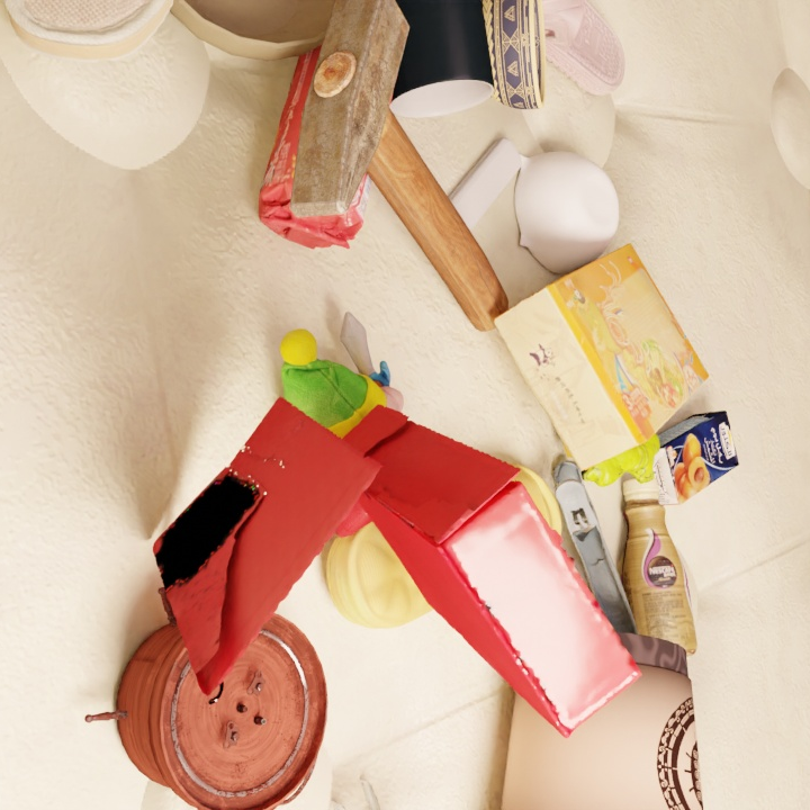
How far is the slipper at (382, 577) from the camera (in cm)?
78.9
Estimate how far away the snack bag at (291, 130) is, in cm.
74.2
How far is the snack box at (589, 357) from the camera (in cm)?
88.5
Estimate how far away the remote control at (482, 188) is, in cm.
88.8
